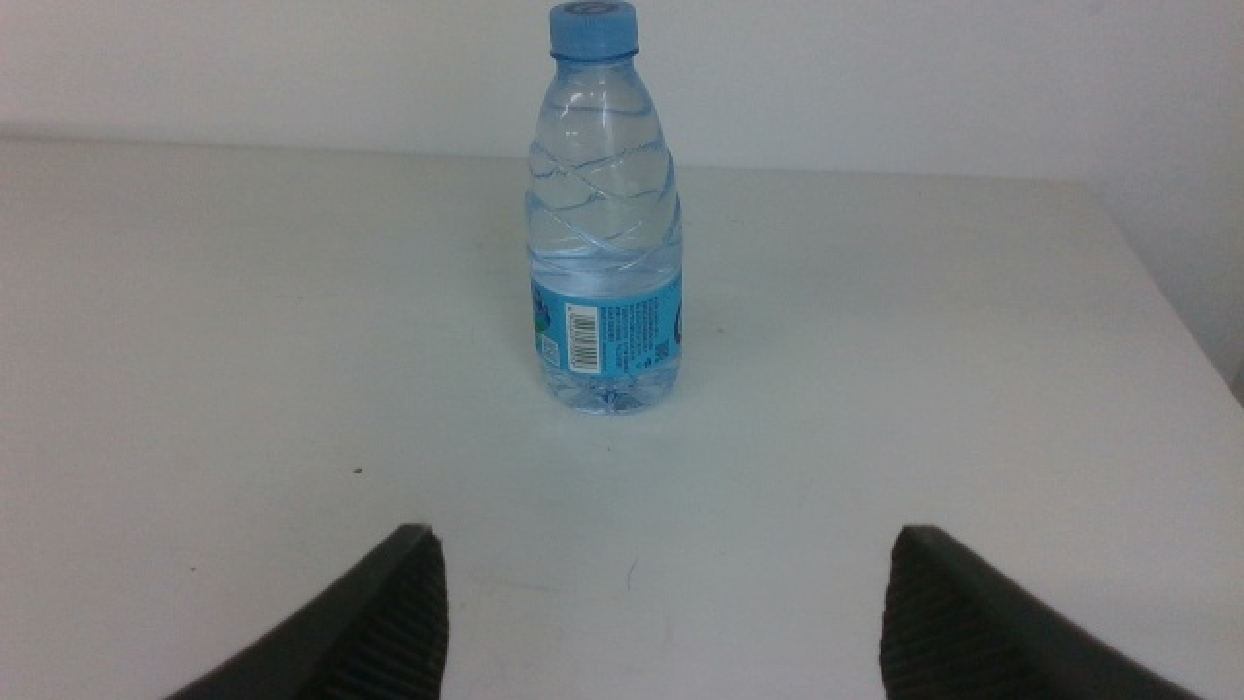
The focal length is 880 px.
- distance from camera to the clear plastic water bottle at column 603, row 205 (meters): 0.334
